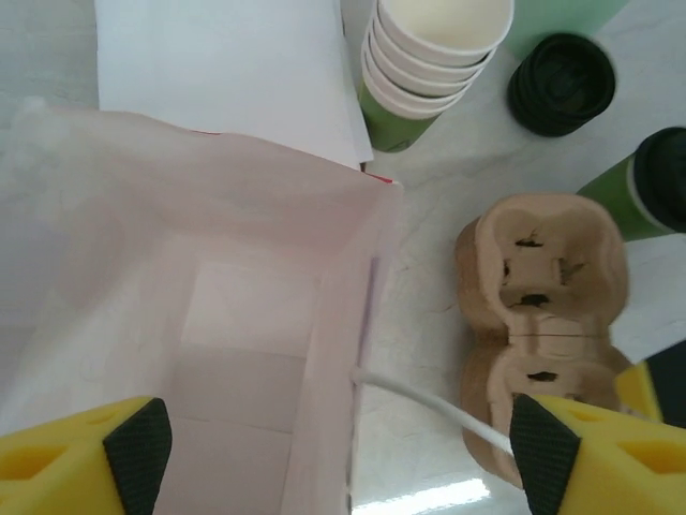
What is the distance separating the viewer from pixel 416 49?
0.845ft

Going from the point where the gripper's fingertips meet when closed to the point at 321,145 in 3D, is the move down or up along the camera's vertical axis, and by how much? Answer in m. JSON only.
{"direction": "up", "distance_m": 0.129}

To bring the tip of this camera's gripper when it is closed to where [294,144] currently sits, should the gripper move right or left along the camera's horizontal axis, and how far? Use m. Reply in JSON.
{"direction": "left", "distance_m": 0.036}

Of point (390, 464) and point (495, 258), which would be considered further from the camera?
point (390, 464)

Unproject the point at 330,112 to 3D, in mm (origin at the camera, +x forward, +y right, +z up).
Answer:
(355, -5, 124)

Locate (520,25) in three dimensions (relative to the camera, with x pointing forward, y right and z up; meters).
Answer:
(0.433, 0.191, 0.243)

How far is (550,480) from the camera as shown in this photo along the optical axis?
7.8 centimetres

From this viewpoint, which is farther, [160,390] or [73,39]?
[73,39]

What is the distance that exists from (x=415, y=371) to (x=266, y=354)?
135 mm

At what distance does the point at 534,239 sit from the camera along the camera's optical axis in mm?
347

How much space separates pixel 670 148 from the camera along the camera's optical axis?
12.65 inches

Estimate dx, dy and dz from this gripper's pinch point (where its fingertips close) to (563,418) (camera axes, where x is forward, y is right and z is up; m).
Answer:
(-0.018, 0.040, 0.006)

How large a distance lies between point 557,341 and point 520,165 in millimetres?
216

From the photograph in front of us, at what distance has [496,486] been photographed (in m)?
0.372

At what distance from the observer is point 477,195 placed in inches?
16.74

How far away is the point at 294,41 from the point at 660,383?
0.362 metres

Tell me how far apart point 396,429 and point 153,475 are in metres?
0.316

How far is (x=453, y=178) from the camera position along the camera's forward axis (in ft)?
1.396

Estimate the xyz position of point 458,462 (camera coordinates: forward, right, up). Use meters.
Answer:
(0.372, 0.108, -0.181)

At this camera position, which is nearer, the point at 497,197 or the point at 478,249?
the point at 478,249

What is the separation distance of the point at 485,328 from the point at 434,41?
0.213 metres

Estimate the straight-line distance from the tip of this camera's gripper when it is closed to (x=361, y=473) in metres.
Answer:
0.307

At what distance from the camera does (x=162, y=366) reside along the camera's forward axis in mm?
329

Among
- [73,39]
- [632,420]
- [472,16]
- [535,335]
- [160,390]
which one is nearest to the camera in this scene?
[632,420]

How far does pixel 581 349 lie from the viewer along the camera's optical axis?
29.3 centimetres

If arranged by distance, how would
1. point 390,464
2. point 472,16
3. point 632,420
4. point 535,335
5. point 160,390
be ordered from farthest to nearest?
1. point 390,464
2. point 160,390
3. point 535,335
4. point 472,16
5. point 632,420

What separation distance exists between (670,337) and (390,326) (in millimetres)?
292
